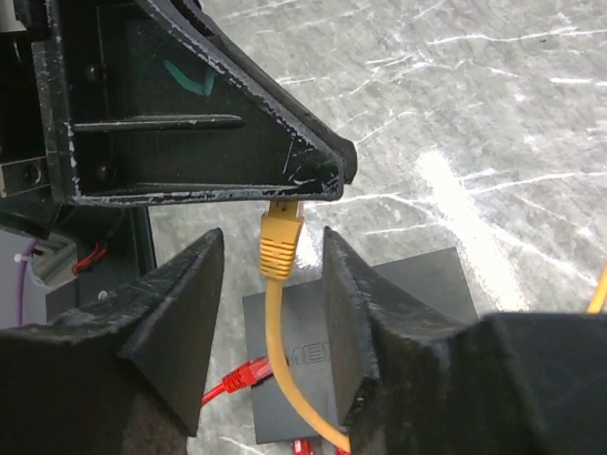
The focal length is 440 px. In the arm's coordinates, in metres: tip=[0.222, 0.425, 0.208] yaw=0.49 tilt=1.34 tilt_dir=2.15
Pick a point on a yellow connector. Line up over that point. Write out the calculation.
Yellow connector: at (281, 224)
Spot straight below the gripper: (270, 240)
Error right in the image ≈ 0.006 m
Error up in the image ≈ 0.003 m
Image right, in the arm's axes = (cos(yaw), sin(yaw)) = (cos(0.49), sin(0.49)) = (0.882, 0.471)
Image up, in the arm's axes = (-sin(yaw), cos(yaw)) = (-0.471, 0.882)
Move = error right · image right + error up · image up = 0.006 · (0.882, 0.471) + 0.003 · (-0.471, 0.882) = (0.004, 0.005) m
Goal = tip + move = (0.222, 0.425) + (0.004, 0.005) = (0.226, 0.430) m
Length of the move = √(0.004² + 0.005²) = 0.006 m
Lined up already (within 0.02 m)? 0.006 < 0.02, so yes
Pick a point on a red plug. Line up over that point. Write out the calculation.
Red plug: at (249, 374)
Spot straight below the gripper: (270, 240)
Error right in the image ≈ -0.086 m
Error up in the image ≈ -0.036 m
Image right, in the arm's axes = (cos(yaw), sin(yaw)) = (cos(0.49), sin(0.49)) = (0.882, 0.471)
Image up, in the arm's axes = (-sin(yaw), cos(yaw)) = (-0.471, 0.882)
Move = error right · image right + error up · image up = -0.086 · (0.882, 0.471) + (-0.036) · (-0.471, 0.882) = (-0.059, -0.072) m
Goal = tip + move = (0.222, 0.425) + (-0.059, -0.072) = (0.163, 0.353) m
Length of the move = √((-0.059)² + (-0.072)²) = 0.093 m
Lined up already (within 0.02 m)? 0.093 ≥ 0.02, so no
